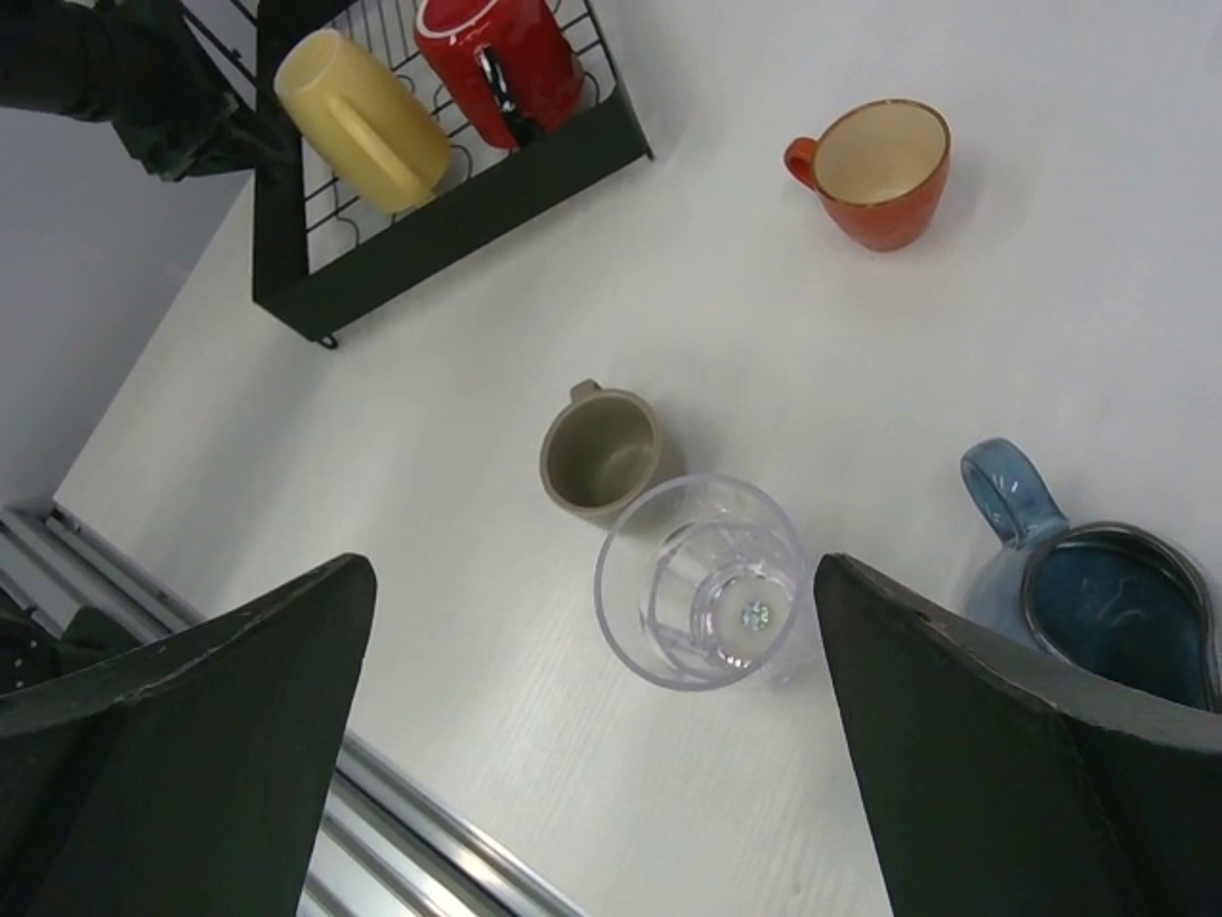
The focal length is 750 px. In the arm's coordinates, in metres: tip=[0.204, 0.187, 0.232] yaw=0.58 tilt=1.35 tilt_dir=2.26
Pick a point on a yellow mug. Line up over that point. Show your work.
Yellow mug: at (358, 115)
Going straight down, the gripper lands at: (808, 709)
Offset right in the picture ≈ -0.221 m
Offset up in the picture ≈ 0.363 m
Picture right, in the arm's axes = (cos(yaw), sin(yaw)) = (cos(0.58), sin(0.58)) = (0.836, 0.548)
Picture up, in the arm's axes = (-sin(yaw), cos(yaw)) = (-0.548, 0.836)
Move = offset right × picture right + offset up × picture up = -0.221 × (0.836, 0.548) + 0.363 × (-0.548, 0.836) = (-0.384, 0.182) m
Target = tip + move = (0.204, 0.187) + (-0.384, 0.182) = (-0.180, 0.369) m
Distance to move = √((-0.384)² + 0.182²) = 0.425 m
Lined up before moving (within 0.02 m)? 0.425 ≥ 0.02, so no
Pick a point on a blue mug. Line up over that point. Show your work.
Blue mug: at (1100, 593)
Going straight down, the gripper lands at: (808, 709)
Offset right in the picture ≈ 0.122 m
Offset up in the picture ≈ 0.037 m
Picture right, in the arm's axes = (cos(yaw), sin(yaw)) = (cos(0.58), sin(0.58)) = (0.836, 0.548)
Picture up, in the arm's axes = (-sin(yaw), cos(yaw)) = (-0.548, 0.836)
Move = offset right × picture right + offset up × picture up = 0.122 × (0.836, 0.548) + 0.037 × (-0.548, 0.836) = (0.082, 0.098) m
Target = tip + move = (0.204, 0.187) + (0.082, 0.098) = (0.286, 0.285) m
Distance to move = √(0.082² + 0.098²) = 0.128 m
Lined up before moving (within 0.02 m)? 0.128 ≥ 0.02, so no
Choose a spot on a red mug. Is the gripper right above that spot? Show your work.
Red mug: at (503, 58)
Going straight down, the gripper lands at: (808, 709)
Offset right in the picture ≈ -0.123 m
Offset up in the picture ≈ 0.381 m
Picture right, in the arm's axes = (cos(yaw), sin(yaw)) = (cos(0.58), sin(0.58)) = (0.836, 0.548)
Picture up, in the arm's axes = (-sin(yaw), cos(yaw)) = (-0.548, 0.836)
Move = offset right × picture right + offset up × picture up = -0.123 × (0.836, 0.548) + 0.381 × (-0.548, 0.836) = (-0.312, 0.251) m
Target = tip + move = (0.204, 0.187) + (-0.312, 0.251) = (-0.108, 0.438) m
Distance to move = √((-0.312)² + 0.251²) = 0.400 m
Lined up (within 0.02 m)? 0.400 ≥ 0.02, so no
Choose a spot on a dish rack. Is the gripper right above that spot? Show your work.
Dish rack: at (308, 287)
Going straight down, the gripper lands at: (808, 709)
Offset right in the picture ≈ -0.285 m
Offset up in the picture ≈ 0.278 m
Picture right, in the arm's axes = (cos(yaw), sin(yaw)) = (cos(0.58), sin(0.58)) = (0.836, 0.548)
Picture up, in the arm's axes = (-sin(yaw), cos(yaw)) = (-0.548, 0.836)
Move = offset right × picture right + offset up × picture up = -0.285 × (0.836, 0.548) + 0.278 × (-0.548, 0.836) = (-0.391, 0.076) m
Target = tip + move = (0.204, 0.187) + (-0.391, 0.076) = (-0.187, 0.263) m
Distance to move = √((-0.391)² + 0.076²) = 0.398 m
Lined up (within 0.02 m)? 0.398 ≥ 0.02, so no
